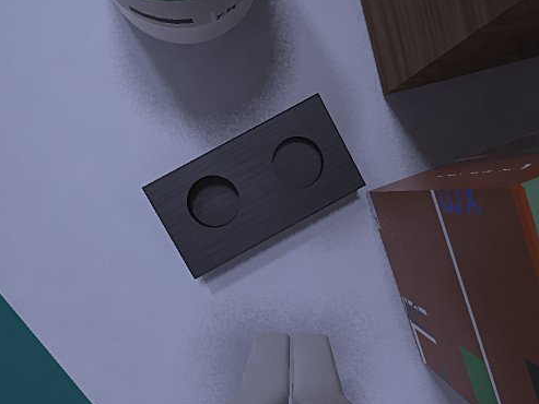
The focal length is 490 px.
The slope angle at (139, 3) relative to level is 90 degrees.
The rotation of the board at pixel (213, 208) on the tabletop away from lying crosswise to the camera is 29 degrees.
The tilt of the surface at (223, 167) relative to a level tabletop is 0 degrees.
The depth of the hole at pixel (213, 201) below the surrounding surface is 0.010 m.
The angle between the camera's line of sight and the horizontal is 87 degrees.
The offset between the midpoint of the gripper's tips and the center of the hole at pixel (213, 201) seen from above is 0.040 m.
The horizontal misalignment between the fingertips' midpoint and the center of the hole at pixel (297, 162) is 0.048 m.
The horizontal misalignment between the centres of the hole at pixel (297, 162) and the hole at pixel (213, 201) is 0.028 m.
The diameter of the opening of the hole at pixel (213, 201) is 0.016 m.
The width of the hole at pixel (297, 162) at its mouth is 0.016 m.
